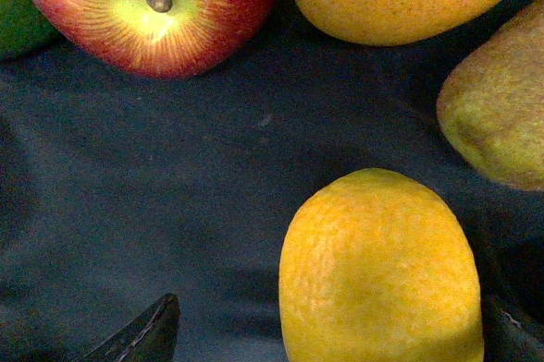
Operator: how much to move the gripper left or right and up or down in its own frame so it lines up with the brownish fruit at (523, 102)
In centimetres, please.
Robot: 5.2 to the right; 5.0 up
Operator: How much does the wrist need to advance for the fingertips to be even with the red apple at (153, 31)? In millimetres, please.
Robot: 43
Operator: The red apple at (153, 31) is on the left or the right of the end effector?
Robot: left
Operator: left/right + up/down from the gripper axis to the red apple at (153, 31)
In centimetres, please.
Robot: 4.9 to the left; 6.6 up
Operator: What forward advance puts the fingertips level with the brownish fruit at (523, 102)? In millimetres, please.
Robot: 25
